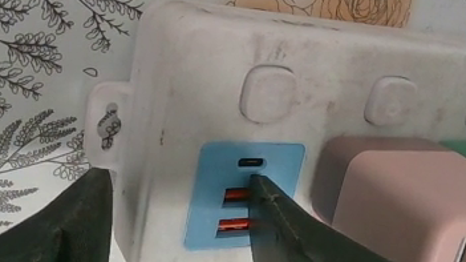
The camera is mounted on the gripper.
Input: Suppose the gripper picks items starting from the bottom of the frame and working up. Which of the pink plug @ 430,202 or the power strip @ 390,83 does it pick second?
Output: the power strip
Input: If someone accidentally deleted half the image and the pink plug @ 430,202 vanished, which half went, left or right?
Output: right
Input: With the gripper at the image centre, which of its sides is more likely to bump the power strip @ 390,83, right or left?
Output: right
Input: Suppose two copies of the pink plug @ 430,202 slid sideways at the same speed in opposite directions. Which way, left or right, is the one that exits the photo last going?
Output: left
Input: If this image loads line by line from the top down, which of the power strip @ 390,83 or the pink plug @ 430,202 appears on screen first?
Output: the power strip
